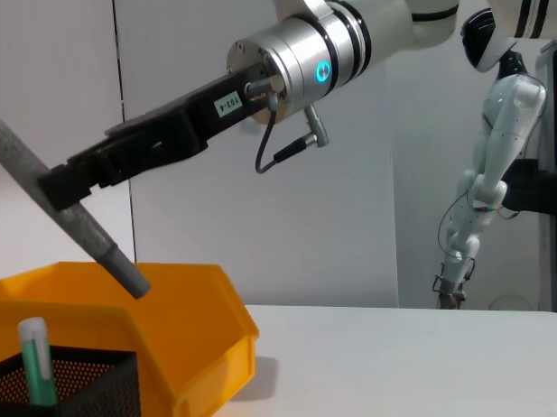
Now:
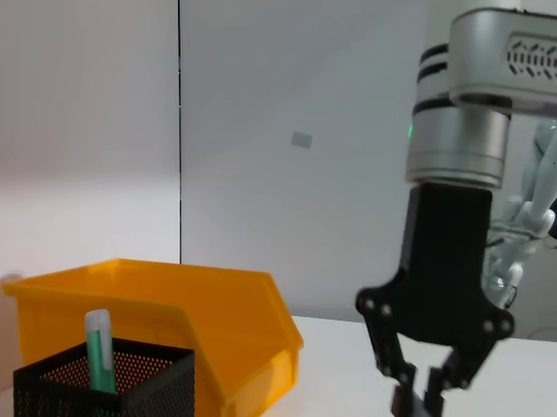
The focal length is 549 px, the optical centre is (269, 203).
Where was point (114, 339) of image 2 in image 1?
[51, 347]
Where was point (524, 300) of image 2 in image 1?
[483, 271]
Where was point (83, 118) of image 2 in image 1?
[14, 117]
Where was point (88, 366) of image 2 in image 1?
[26, 377]
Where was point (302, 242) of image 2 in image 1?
[258, 230]
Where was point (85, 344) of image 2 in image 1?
[20, 354]
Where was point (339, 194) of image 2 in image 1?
[291, 179]
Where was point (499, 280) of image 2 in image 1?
[457, 253]
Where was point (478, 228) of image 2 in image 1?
moved
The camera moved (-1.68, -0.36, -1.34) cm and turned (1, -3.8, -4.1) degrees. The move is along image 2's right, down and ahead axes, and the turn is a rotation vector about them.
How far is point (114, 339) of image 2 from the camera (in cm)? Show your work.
Match in image 1: (51, 347)
Lens distortion: small
Corrected for the turn = (51, 347) rotated by (-1, 3.8, 4.1) degrees = (81, 339)
Shift in x = 81 - 114 = -33 px
Pixels from centre = 81 - 269 = -188 px
Depth = (focal length × move right - pixels from centre × move ahead) / shift = (549 × (-1.68) - (-188) × (-1.34)) / (-33) = (-922.32 - 251.92) / (-33) = -1174.24 / (-33) = 35.6 cm
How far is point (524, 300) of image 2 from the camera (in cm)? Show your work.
Match in image 1: (483, 271)
Lens distortion: small
Corrected for the turn = (483, 271) rotated by (-1, 3.8, 4.1) degrees = (521, 300)
Shift in x = 521 - 524 = -3 px, too small to triangulate
Depth by eye ≈ 217.2 cm
